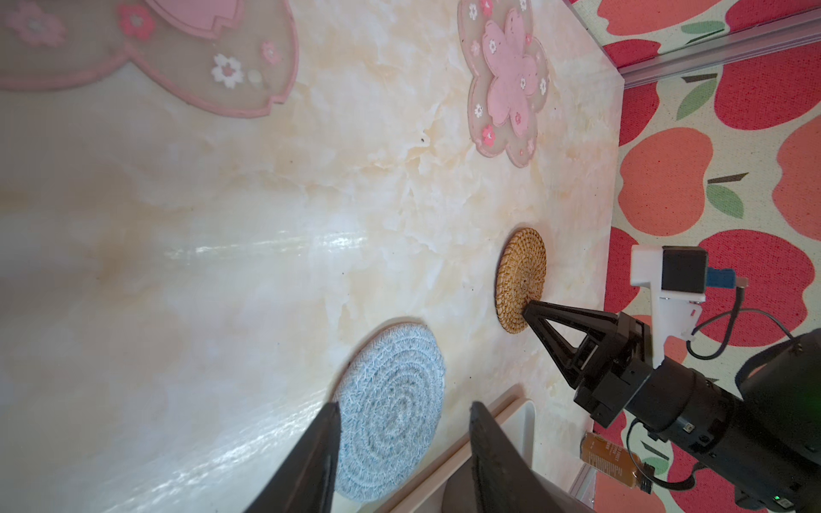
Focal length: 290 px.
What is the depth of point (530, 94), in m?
0.290
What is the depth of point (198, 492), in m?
0.125
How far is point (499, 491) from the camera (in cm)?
6.5
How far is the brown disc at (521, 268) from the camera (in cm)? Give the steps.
True span ≈ 10.5 cm
Edge pixels: (509, 332), (530, 228)
Span in pixels = √((530 − 509)² + (332 − 228)²) = 106 px
Distance from the camera = focal length × true span / span in pixels = 290 × 10.5 / 106 = 28.7 cm
